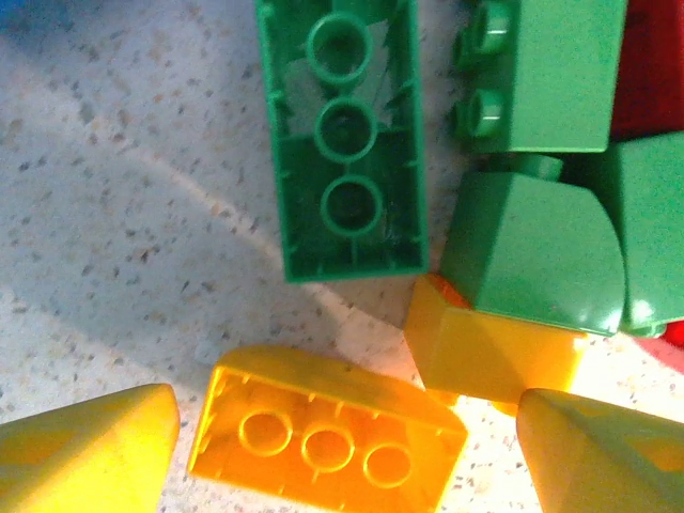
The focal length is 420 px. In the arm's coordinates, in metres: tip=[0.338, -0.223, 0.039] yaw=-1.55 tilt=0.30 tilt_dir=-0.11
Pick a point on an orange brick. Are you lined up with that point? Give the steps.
Orange brick: pixel (326, 433)
Where the gripper would land: (346, 390)
Gap right in the picture ≈ -0.004 m
Gap up in the picture ≈ -0.012 m
Picture right, in the arm's axes = (cos(yaw), sin(yaw)) = (cos(-1.55), sin(-1.55)) = (0.021, -1.000)
Picture up, in the arm's axes = (-sin(yaw), cos(yaw)) = (1.000, 0.021)
Move = gap right × picture right + gap up × picture up = -0.004 × (0.021, -1.000) + (-0.012) × (1.000, 0.021) = (-0.012, 0.004) m
New position = tip + move = (0.338, -0.223) + (-0.012, 0.004) = (0.326, -0.219) m
Length of the move = √((-0.012)² + 0.004²) = 0.013 m
Lined up (within 0.02 m)? 0.013 < 0.02, so yes
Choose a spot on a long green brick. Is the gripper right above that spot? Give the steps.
Long green brick: pixel (344, 139)
Where the gripper would land: (346, 390)
Gap right in the picture ≈ 0.000 m
Gap up in the picture ≈ 0.060 m
Picture right, in the arm's axes = (cos(yaw), sin(yaw)) = (cos(-1.55), sin(-1.55)) = (0.021, -1.000)
Picture up, in the arm's axes = (-sin(yaw), cos(yaw)) = (1.000, 0.021)
Move = gap right × picture right + gap up × picture up = 0.000 × (0.021, -1.000) + 0.060 × (1.000, 0.021) = (0.060, 0.001) m
New position = tip + move = (0.338, -0.223) + (0.060, 0.001) = (0.398, -0.222) m
Length of the move = √(0.060² + 0.001²) = 0.060 m
Lined up (within 0.02 m)? 0.060 ≥ 0.02, so no
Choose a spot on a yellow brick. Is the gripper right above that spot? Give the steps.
Yellow brick: pixel (486, 347)
Where the gripper would land: (346, 390)
Gap right in the picture ≈ 0.029 m
Gap up in the picture ≈ 0.015 m
Picture right, in the arm's axes = (cos(yaw), sin(yaw)) = (cos(-1.55), sin(-1.55)) = (0.021, -1.000)
Picture up, in the arm's axes = (-sin(yaw), cos(yaw)) = (1.000, 0.021)
Move = gap right × picture right + gap up × picture up = 0.029 × (0.021, -1.000) + 0.015 × (1.000, 0.021) = (0.016, -0.029) m
New position = tip + move = (0.338, -0.223) + (0.016, -0.029) = (0.354, -0.252) m
Length of the move = √(0.016² + (-0.029)²) = 0.033 m
Lined up (within 0.02 m)? 0.033 ≥ 0.02, so no
